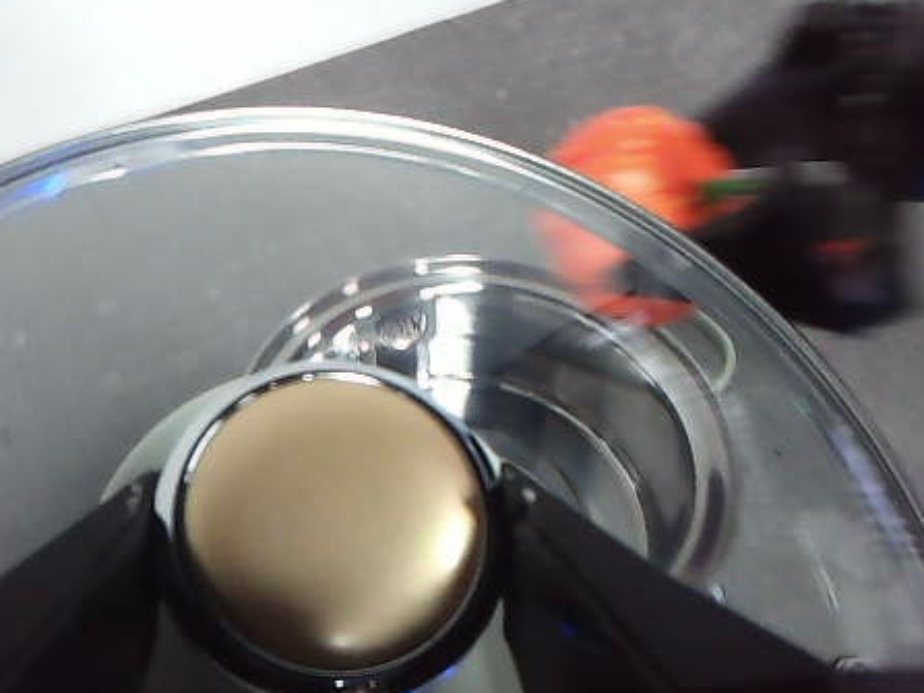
Tell me the width of the metal-topped knob in the real world.
approx. 0.04 m

